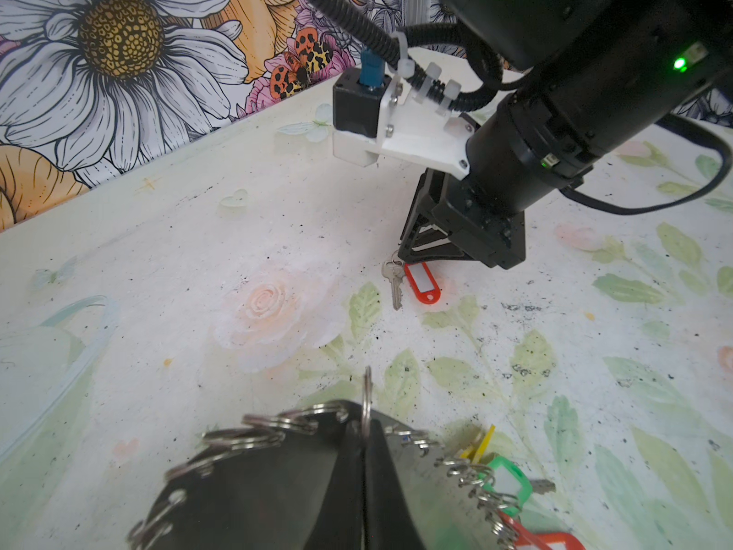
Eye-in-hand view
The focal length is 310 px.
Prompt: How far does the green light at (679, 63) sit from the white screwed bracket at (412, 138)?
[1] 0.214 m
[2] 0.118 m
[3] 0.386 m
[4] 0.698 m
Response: [2]

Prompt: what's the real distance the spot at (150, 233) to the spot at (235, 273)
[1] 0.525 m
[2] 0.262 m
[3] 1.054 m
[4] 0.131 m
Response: [4]

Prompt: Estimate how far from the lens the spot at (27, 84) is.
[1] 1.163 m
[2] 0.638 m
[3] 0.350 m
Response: [3]

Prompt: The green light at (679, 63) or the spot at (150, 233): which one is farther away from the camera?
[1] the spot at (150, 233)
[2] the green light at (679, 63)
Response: [1]

